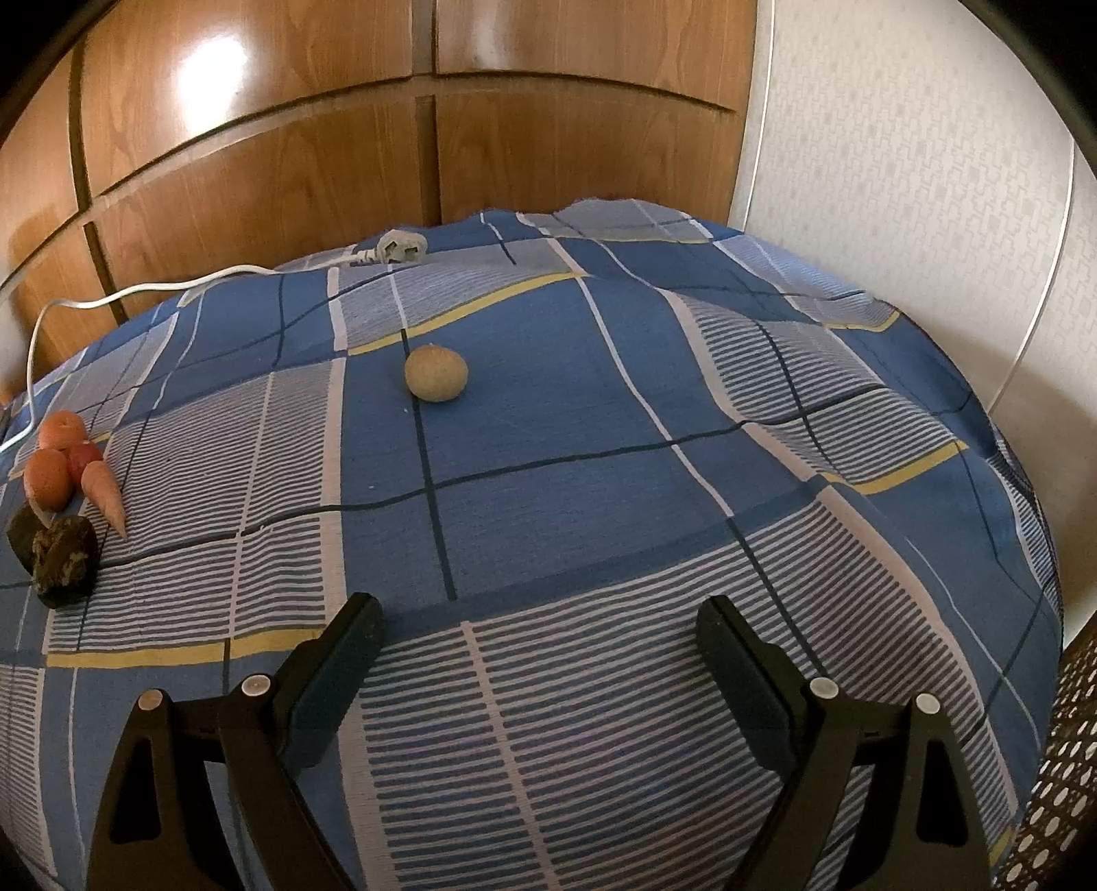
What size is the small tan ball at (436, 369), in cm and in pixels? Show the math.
True size ≈ 2.4 cm
Endpoints: (431, 402), (440, 347)
Apparent size = √((440 − 431)² + (402 − 347)²) = 56 px
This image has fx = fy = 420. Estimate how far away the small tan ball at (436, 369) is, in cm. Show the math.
Depth = focal length × true size / apparent size = 420 × 2.4 / 56 = 18.0 cm
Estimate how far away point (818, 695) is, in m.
0.06
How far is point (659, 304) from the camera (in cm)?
19.2
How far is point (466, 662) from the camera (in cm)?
10.4
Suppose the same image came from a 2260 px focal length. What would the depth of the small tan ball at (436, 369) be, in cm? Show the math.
Depth = focal length × true size / apparent size = 2260 × 2.4 / 56 = 96.9 cm
